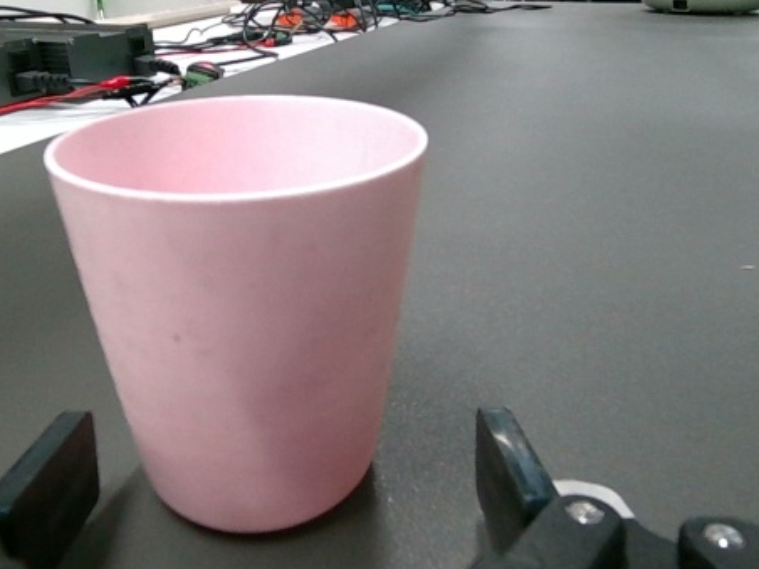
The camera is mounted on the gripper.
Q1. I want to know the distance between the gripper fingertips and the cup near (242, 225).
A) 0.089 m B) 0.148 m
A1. A)

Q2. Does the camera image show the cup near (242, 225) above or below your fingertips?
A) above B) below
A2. A)

